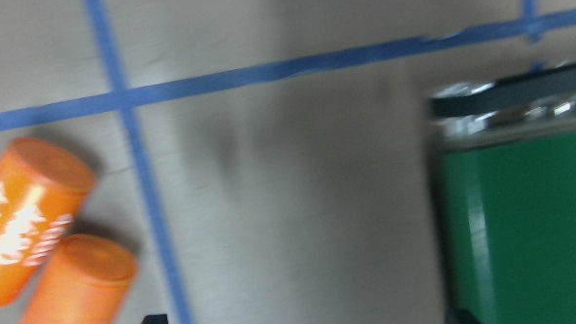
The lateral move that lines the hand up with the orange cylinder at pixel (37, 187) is 12.5 cm left.
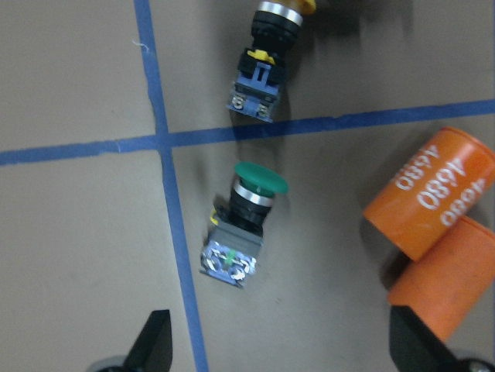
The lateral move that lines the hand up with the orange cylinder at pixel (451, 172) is 11.5 cm right.
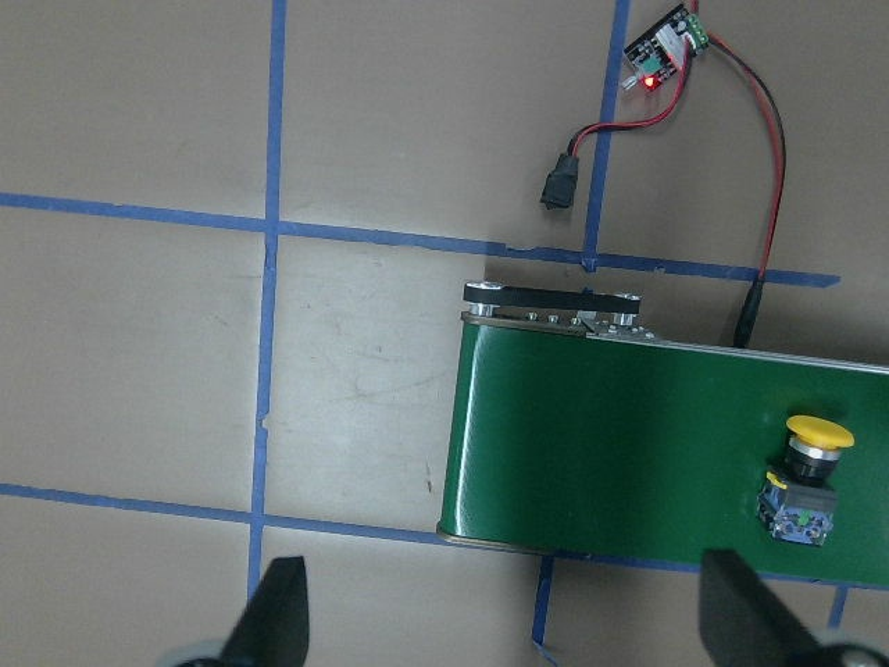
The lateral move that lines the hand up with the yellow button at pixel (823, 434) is 22.2 cm right.
